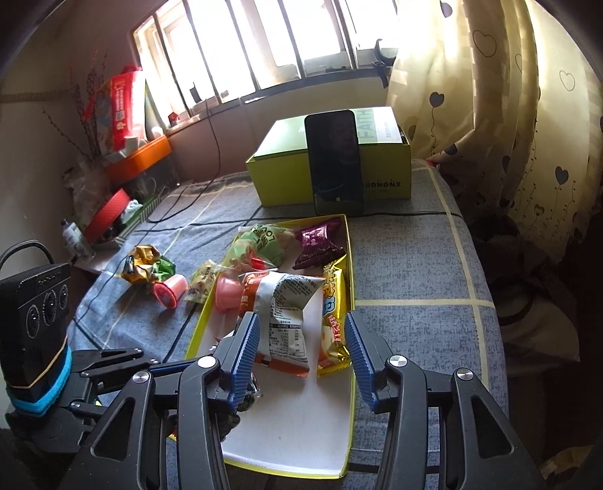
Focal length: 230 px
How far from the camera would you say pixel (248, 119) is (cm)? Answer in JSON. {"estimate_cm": 59.1}
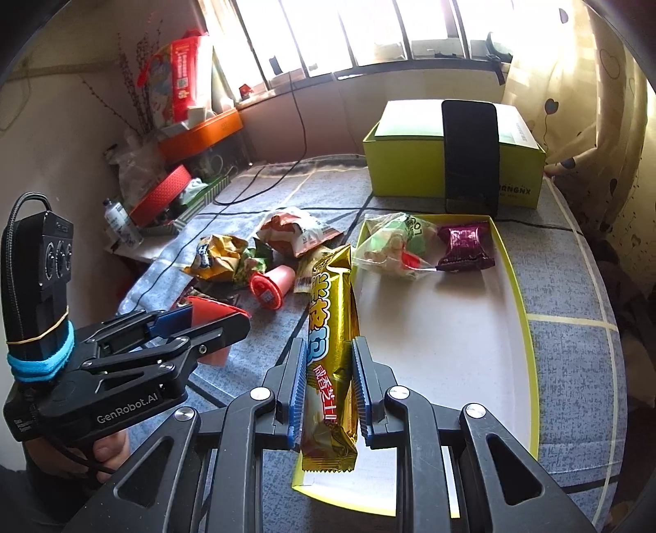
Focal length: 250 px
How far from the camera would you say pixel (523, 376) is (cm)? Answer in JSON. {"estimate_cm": 13.5}
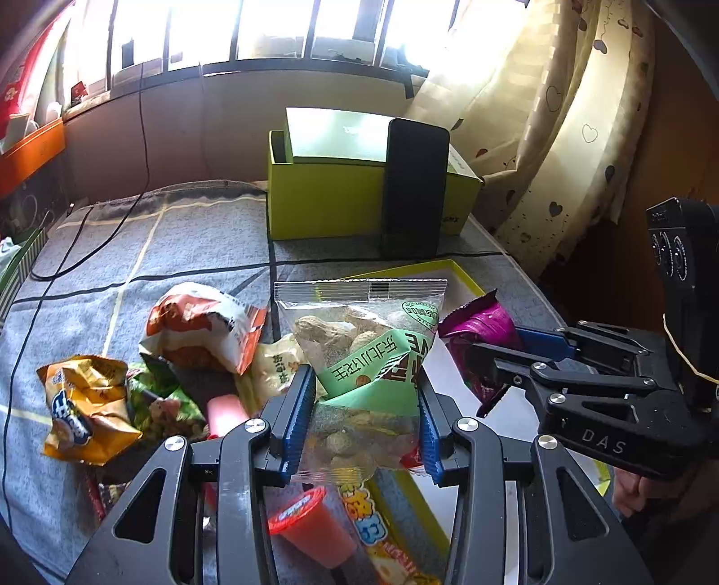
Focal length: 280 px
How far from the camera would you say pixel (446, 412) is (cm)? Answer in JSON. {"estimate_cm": 8.4}
